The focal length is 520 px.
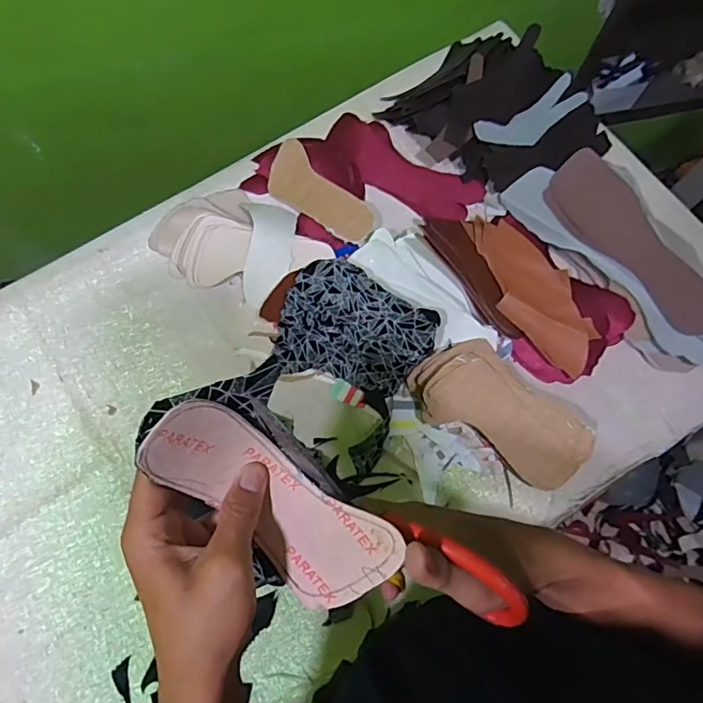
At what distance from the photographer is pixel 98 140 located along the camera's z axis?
1032mm

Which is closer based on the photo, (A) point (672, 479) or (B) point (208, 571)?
(B) point (208, 571)

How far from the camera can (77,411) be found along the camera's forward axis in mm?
599

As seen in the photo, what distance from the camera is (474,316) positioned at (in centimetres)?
60.8

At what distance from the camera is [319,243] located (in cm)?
65.4

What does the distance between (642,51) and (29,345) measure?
4.490 ft

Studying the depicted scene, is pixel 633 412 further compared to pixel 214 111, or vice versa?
pixel 214 111

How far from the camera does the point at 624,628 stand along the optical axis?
12.59 inches

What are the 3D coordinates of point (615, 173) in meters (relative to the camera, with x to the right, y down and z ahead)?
(0.324, -0.218, 0.669)

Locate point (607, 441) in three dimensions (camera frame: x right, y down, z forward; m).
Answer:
(0.286, 0.102, 0.602)

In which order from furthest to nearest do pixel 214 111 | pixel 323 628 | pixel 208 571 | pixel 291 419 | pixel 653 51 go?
pixel 653 51 > pixel 214 111 > pixel 291 419 > pixel 323 628 > pixel 208 571

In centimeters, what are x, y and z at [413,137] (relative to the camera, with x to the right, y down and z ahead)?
(8.4, -29.3, 73.2)

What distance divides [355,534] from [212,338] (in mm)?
407

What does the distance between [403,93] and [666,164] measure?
100.0 cm

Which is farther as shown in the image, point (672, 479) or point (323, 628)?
point (672, 479)

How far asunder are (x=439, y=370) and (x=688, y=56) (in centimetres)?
120.8

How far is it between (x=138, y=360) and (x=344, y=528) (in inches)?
17.00

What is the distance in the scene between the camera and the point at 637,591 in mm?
328

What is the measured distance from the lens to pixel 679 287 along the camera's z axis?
0.624 meters

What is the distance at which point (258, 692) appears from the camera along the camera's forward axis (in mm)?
512

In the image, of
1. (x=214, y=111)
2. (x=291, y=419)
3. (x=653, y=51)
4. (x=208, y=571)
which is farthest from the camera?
(x=653, y=51)

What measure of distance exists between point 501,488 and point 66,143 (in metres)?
1.025

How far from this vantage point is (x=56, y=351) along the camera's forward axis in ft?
2.020
